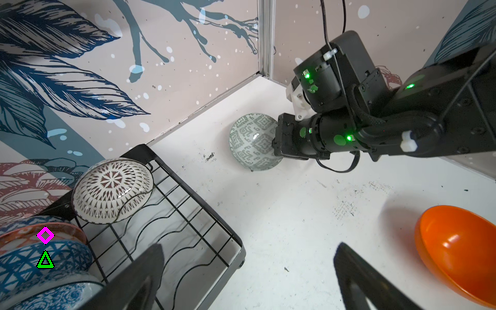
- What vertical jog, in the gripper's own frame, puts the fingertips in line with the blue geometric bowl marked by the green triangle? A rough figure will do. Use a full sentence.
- The up/down offset of the blue geometric bowl marked by the green triangle from the tool axis, in the gripper's own frame, is 12 centimetres down.
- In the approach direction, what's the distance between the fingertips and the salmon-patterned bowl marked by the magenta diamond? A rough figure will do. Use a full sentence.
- To be level with the salmon-patterned bowl marked by the magenta diamond, the gripper must still advance 10 centimetres.
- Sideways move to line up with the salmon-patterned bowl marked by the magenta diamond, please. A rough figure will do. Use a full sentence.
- The side-to-side move that centers the gripper on the salmon-patterned bowl marked by the magenta diamond is 26 centimetres left.
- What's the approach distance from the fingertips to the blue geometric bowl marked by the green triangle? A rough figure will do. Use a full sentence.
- To be level with the blue geometric bowl marked by the green triangle, the gripper must still advance 8 centimetres.
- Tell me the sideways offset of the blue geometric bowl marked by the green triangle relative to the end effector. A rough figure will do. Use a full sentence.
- The left/right gap between the gripper fingers and the blue geometric bowl marked by the green triangle measures 24 centimetres left.
